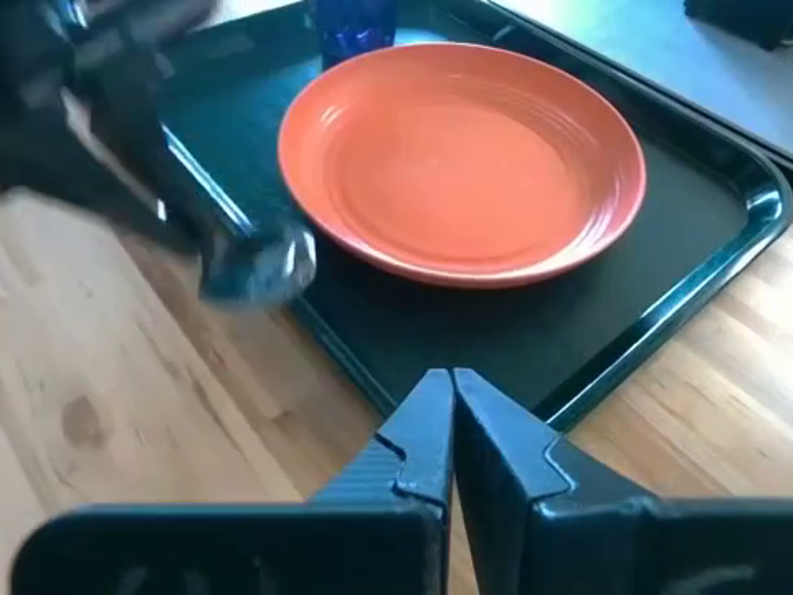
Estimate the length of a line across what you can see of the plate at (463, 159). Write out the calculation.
Real size ≈ 24.2 cm
Edge pixels: (280, 151), (645, 179)
Size in pixels = sqrt((645 - 280)^2 + (179 - 151)^2) = 366 px
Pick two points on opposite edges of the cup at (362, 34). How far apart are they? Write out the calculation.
Real size ≈ 6.6 cm
Edge pixels: (319, 34), (394, 34)
Size in pixels = 394 - 319 = 75 px
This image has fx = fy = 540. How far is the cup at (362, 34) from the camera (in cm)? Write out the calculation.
Distance from the camera = focal length * real size / size in pixels = 540 * 6.6 / 75 = 47.5 cm
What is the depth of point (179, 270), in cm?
33.8
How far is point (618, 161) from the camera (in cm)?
37.8
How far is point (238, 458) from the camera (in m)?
0.267
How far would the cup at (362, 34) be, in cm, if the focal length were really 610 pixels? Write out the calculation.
Distance from the camera = focal length * real size / size in pixels = 610 * 6.6 / 75 = 53.7 cm
